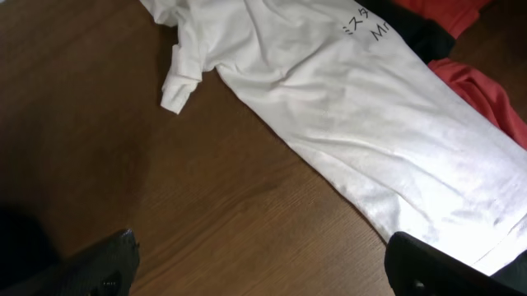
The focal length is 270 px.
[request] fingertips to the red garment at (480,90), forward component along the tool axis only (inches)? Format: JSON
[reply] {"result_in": 9.4}
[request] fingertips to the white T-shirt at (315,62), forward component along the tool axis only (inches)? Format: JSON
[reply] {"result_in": 9.8}
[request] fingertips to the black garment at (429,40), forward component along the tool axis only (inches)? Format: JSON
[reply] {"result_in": 10.6}
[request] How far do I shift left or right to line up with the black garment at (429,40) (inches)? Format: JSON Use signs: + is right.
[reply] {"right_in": 7.8}
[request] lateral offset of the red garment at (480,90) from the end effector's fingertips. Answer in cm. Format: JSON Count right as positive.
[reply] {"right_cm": 25.5}
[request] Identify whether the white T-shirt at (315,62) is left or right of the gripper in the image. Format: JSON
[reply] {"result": "right"}
